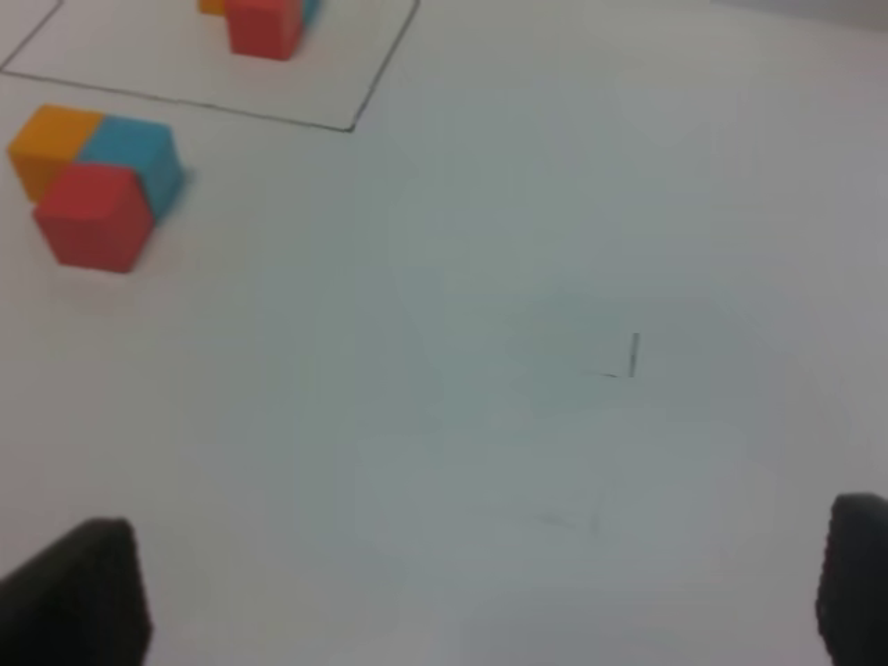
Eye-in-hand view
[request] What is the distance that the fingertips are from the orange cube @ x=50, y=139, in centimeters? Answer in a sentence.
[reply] Distance from the claw tips to the orange cube @ x=50, y=139 is estimated at 44.0 centimetres.
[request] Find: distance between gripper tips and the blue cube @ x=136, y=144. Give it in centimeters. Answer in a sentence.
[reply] The straight-line distance between the gripper tips and the blue cube @ x=136, y=144 is 42.5 centimetres.
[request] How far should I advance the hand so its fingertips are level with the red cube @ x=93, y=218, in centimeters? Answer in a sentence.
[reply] Ignoring sideways offset, the red cube @ x=93, y=218 is ahead of the fingertips along the tool axis by 34.2 centimetres.
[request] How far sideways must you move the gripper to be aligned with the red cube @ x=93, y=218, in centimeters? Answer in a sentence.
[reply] To line the gripper up with the red cube @ x=93, y=218, it needs to move 17.7 centimetres to the left.
